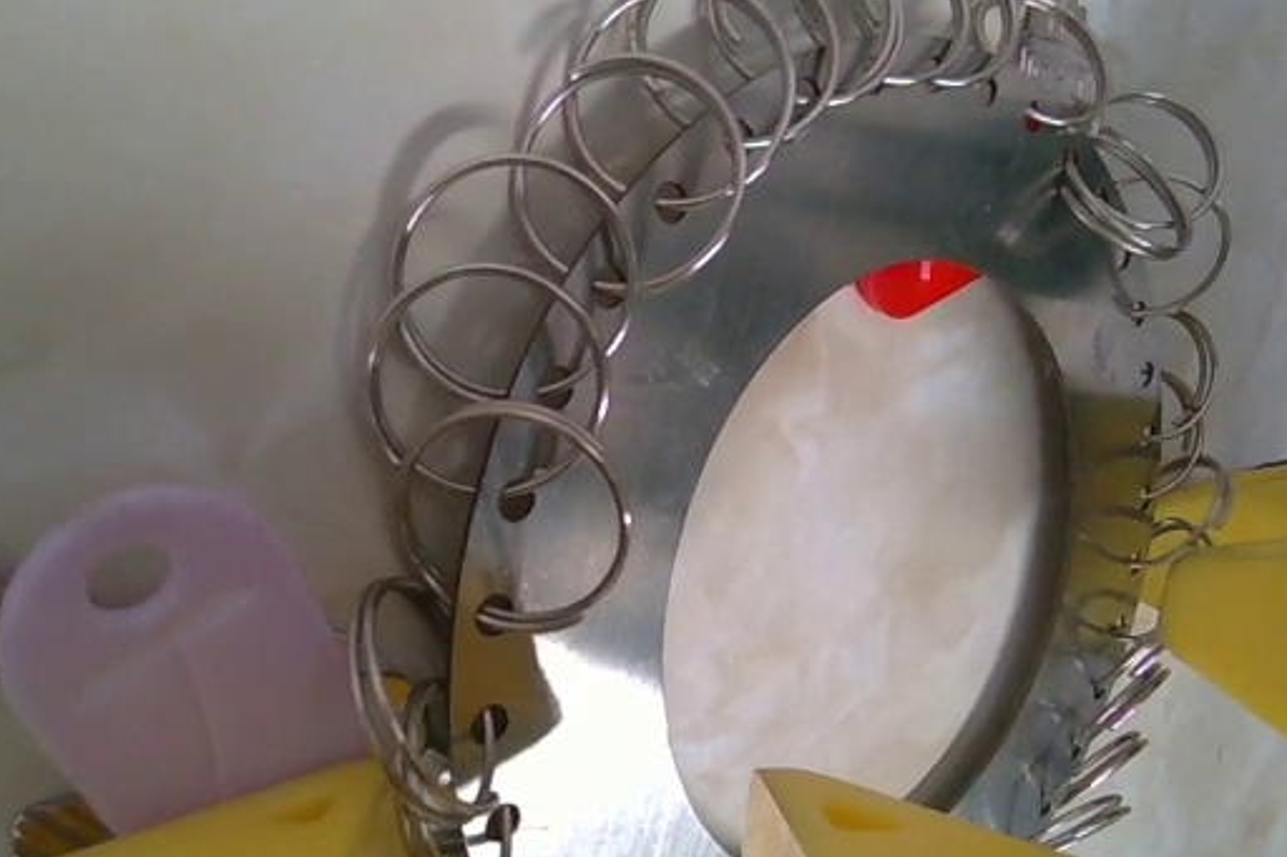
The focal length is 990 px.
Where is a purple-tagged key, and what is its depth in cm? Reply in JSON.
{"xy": [164, 644], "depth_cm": 8.2}
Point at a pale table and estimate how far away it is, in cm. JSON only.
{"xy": [89, 169], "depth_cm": 7.6}
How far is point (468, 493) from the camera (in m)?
0.100
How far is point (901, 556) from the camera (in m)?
0.144
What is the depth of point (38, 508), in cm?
7.7
